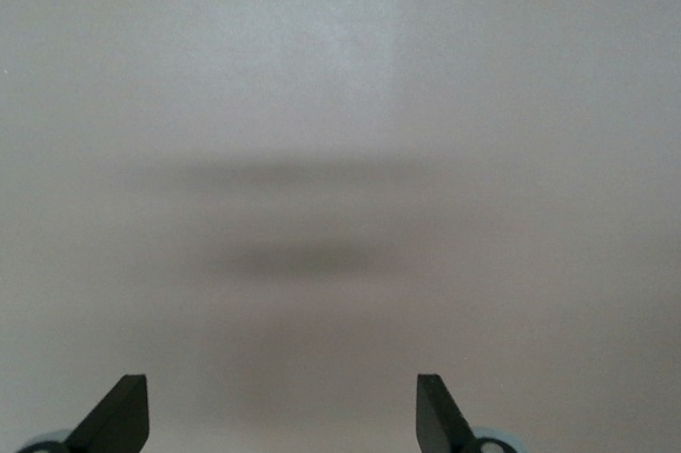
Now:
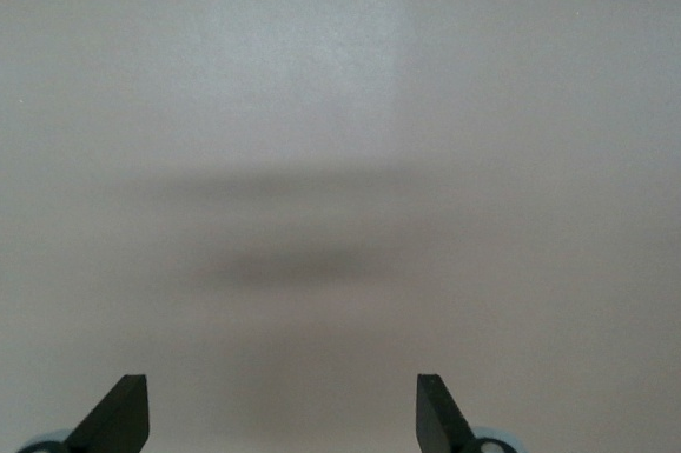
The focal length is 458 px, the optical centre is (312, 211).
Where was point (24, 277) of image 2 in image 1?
[9, 253]
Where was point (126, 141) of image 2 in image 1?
[114, 116]
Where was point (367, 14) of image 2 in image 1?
out of view
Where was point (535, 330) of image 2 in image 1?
[531, 322]
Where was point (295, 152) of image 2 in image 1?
[288, 132]
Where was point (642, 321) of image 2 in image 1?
[642, 317]
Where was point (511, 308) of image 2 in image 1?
[507, 300]
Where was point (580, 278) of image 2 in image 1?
[579, 271]
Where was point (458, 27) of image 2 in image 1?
[462, 5]
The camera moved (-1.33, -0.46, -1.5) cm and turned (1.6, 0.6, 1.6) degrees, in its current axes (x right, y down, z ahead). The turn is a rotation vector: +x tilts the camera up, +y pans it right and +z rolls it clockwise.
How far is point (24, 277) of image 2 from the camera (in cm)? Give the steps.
In image 1: (9, 253)
Lens distortion: small
Without the rotation = (9, 253) rotated by (-1.6, -0.6, -1.6) degrees = (3, 275)
Shift in x = 3 - 24 = -21 px
Pixels from centre = 3 - 312 = -309 px
Depth = (focal length * move right - pixels from centre * move ahead) / shift = (458 * (-1.33) - (-309) * (-1.5)) / (-21) = (-609.14 - 463.5) / (-21) = -1072.64 / (-21) = 51.1 cm
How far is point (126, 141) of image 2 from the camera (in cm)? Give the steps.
In image 1: (114, 116)
Lens distortion: small
Without the rotation = (114, 116) rotated by (-1.6, -0.6, -1.6) degrees = (107, 134)
Shift in x = 107 - 126 = -19 px
Pixels from centre = 107 - 312 = -205 px
Depth = (focal length * move right - pixels from centre * move ahead) / shift = (458 * (-1.33) - (-205) * (-1.5)) / (-19) = (-609.14 - 307.5) / (-19) = -916.64 / (-19) = 48.2 cm
